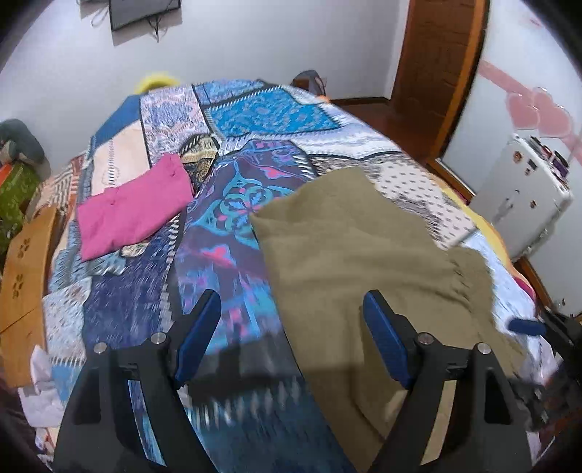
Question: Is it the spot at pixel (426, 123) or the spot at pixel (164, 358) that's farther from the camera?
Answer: spot at pixel (426, 123)

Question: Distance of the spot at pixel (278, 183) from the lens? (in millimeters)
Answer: 271

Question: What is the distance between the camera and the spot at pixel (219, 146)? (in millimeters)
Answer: 362

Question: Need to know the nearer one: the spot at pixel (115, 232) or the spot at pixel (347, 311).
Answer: spot at pixel (347, 311)

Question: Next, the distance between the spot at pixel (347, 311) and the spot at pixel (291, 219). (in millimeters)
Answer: 105

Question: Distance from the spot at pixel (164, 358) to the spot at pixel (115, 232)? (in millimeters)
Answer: 363

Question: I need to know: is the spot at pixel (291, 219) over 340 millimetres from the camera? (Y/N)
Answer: N

